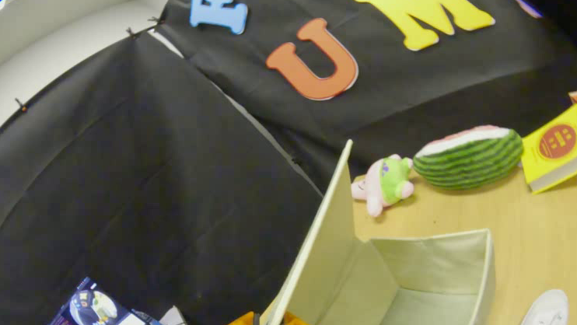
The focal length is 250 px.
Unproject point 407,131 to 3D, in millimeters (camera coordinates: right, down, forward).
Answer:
(393, -137, 761)

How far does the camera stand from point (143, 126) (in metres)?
0.85

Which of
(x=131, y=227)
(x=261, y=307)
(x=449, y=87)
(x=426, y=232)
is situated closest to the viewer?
(x=426, y=232)

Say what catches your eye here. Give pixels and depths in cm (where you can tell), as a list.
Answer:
- watermelon toy (470, 156): 44.2 cm
- wooden counter (547, 232)
- yellow book (562, 147)
- plush toy (383, 182): 62.8 cm
- storage box (438, 302): 27.6 cm

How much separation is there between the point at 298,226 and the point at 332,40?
0.86 metres

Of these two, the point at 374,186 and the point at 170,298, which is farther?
the point at 170,298

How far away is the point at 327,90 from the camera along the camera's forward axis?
0.83 m

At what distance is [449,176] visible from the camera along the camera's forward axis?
506mm

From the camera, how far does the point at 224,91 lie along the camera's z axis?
1.05m

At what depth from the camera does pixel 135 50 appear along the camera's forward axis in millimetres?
881

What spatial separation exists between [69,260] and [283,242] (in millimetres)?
910

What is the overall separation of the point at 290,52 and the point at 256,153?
19.46 inches

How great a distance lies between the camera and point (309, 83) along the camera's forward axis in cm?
85.1

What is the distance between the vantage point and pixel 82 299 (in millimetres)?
476

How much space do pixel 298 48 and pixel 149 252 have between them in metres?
1.01

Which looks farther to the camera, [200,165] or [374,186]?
[200,165]

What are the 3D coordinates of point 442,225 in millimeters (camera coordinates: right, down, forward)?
(362, 143, 486)

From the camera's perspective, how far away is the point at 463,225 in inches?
17.01
